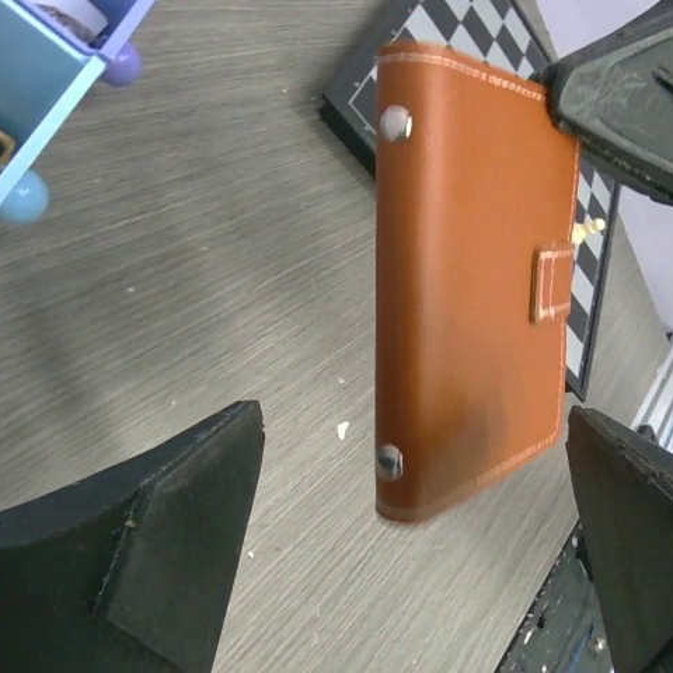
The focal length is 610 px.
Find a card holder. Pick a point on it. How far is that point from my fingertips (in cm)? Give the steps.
Where the fingertips would meet: at (410, 412), depth ≈ 14.9 cm
Card holder: at (473, 267), depth ≈ 14.0 cm
Ahead = object depth − fingertip depth = 14.0 − 14.9 = -0.9 cm
Right of the fingertips ≈ 1.5 cm
Down from the fingertips ≈ -3.5 cm
Total distance = √(ahead² + right² + down²) = √((-0.9)² + 1.5² + (-3.5)²) = 3.9 cm
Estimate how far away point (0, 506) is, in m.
0.213
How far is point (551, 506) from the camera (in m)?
0.474
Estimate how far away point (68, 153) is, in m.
0.257
